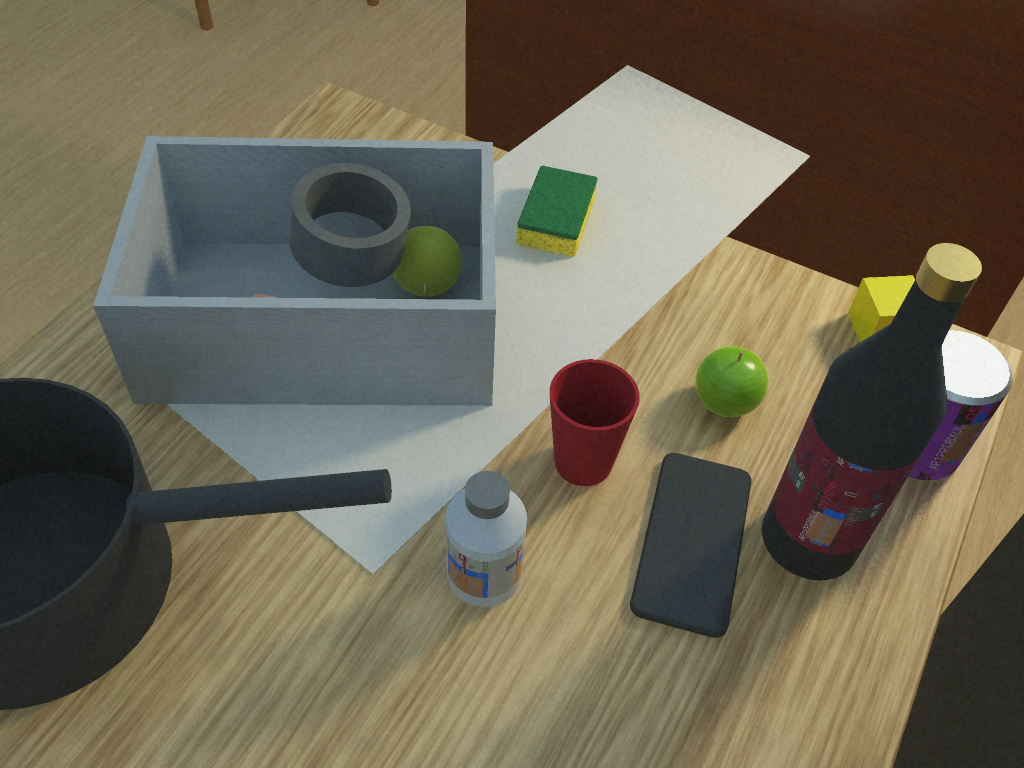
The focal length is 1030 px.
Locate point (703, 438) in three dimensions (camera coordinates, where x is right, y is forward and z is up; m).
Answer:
(0.160, 0.860, -0.046)

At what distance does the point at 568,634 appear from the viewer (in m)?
0.74

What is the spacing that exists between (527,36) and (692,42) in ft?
0.78

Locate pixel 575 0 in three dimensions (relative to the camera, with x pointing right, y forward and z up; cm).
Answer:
(8.1, 130.1, 48.6)

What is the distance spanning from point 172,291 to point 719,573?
542 mm

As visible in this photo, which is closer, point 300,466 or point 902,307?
point 902,307

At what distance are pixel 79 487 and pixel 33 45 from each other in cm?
178.4

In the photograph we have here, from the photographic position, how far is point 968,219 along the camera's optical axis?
48.78 inches

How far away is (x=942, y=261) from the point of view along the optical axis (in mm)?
569

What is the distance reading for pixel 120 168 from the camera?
1.99m

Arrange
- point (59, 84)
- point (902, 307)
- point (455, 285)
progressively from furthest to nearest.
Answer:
1. point (59, 84)
2. point (455, 285)
3. point (902, 307)

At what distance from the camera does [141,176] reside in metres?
0.86

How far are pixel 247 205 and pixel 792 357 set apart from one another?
513 millimetres

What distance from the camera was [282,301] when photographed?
774 millimetres

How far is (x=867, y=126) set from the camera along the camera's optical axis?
1221 millimetres

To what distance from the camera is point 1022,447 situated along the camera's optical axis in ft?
5.41

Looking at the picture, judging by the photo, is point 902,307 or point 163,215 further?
point 163,215
